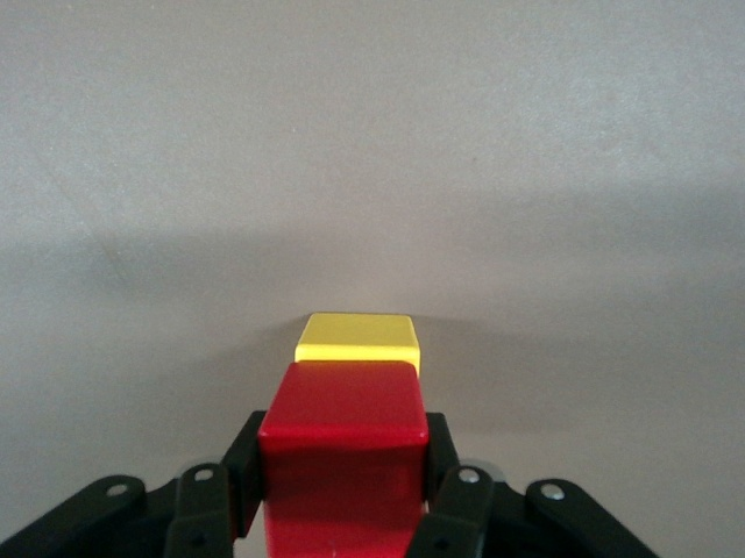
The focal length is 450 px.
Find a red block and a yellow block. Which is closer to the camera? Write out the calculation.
Red block: at (341, 449), depth: about 13.0 cm
Yellow block: at (357, 338), depth: about 18.9 cm
Comparison: 13.0 < 18.9
Answer: red block
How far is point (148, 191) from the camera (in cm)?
21.7
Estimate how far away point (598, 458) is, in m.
0.242
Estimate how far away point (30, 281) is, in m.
0.227
